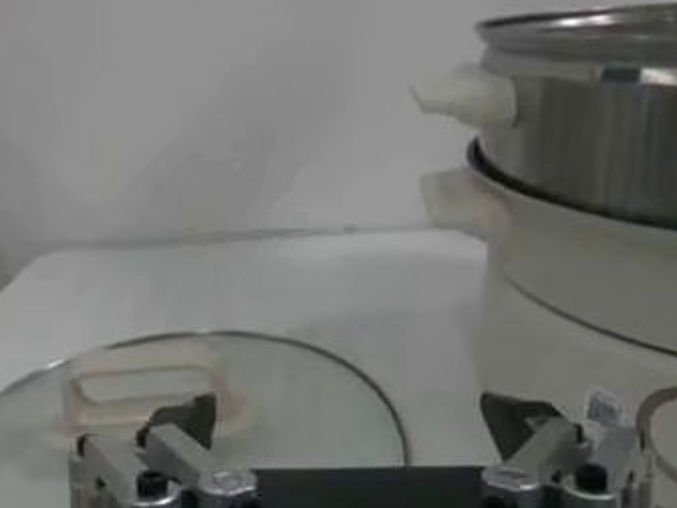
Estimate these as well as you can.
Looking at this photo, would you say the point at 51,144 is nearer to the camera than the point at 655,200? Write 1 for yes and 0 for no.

0

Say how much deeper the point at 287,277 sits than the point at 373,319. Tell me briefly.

The point at 287,277 sits 8.1 centimetres further back.

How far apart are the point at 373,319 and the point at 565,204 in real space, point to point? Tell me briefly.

The distance is about 24.9 centimetres.

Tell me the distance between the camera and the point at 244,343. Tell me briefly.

Maybe 48.6 centimetres.

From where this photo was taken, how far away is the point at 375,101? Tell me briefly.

Approximately 65.3 centimetres.

